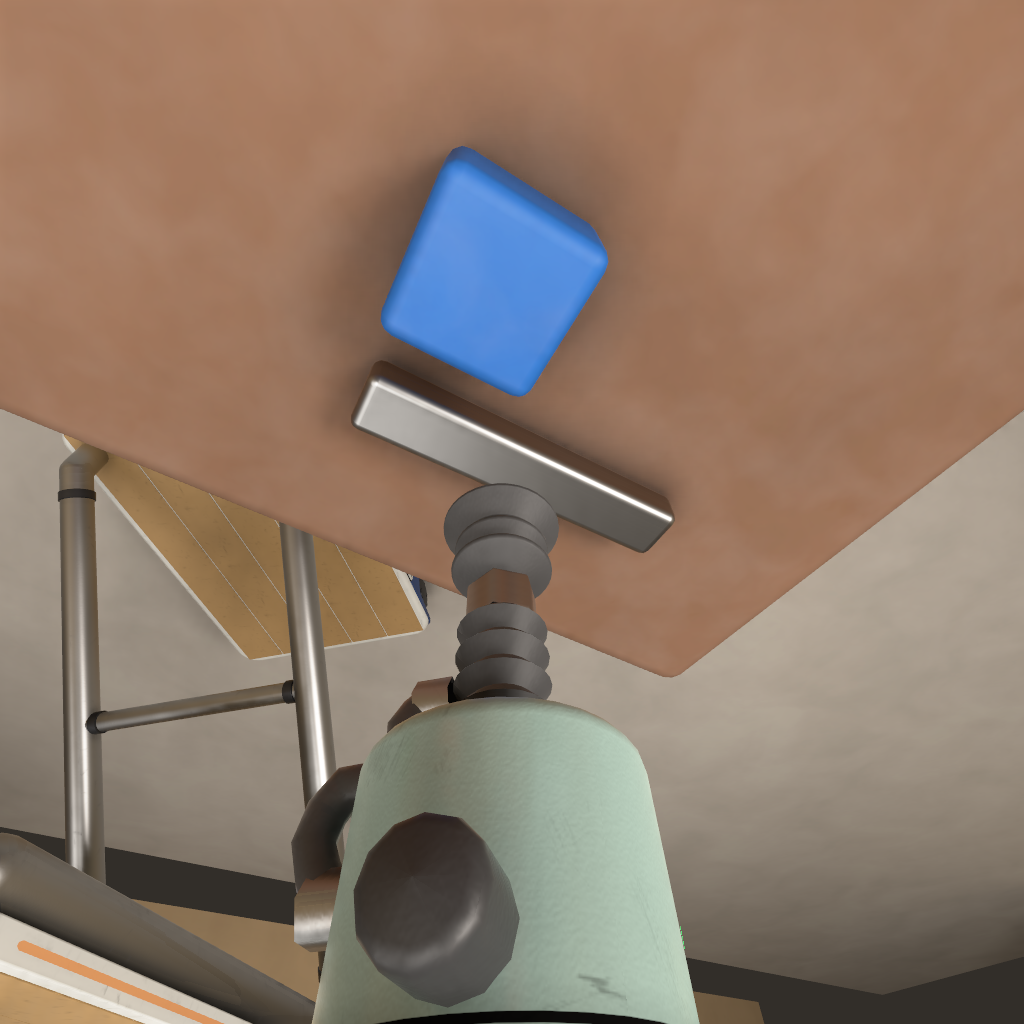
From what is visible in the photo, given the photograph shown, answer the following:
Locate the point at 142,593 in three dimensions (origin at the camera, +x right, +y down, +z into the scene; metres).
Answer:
(-0.997, 0.220, 1.550)

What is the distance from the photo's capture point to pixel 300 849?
7.8cm

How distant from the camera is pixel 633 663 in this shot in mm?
482

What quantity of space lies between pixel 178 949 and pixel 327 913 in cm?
67.6

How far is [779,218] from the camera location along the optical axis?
0.270 meters

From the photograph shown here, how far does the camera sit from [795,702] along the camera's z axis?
1923mm

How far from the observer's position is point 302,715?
0.897 m

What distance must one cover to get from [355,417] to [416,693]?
9.27 inches

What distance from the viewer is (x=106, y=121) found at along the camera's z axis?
0.242 m

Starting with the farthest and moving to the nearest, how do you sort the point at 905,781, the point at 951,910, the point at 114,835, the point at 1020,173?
the point at 951,910 > the point at 114,835 > the point at 905,781 > the point at 1020,173

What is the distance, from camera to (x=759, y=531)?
390 mm

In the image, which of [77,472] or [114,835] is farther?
[114,835]

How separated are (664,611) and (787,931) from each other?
410.3cm

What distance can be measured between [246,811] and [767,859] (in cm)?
237.0

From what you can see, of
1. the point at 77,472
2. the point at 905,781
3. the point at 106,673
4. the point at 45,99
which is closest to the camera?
the point at 45,99

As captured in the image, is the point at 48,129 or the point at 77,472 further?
the point at 77,472

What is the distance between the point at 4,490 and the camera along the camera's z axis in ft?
4.371

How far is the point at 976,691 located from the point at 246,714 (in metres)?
2.422

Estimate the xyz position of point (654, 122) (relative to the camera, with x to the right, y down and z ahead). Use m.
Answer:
(0.061, -0.166, 0.246)

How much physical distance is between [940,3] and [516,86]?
6.56 inches

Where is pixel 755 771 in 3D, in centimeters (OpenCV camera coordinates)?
(93.5, 99.7, 220.7)

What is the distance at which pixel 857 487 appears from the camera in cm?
36.8

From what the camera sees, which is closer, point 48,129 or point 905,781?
point 48,129
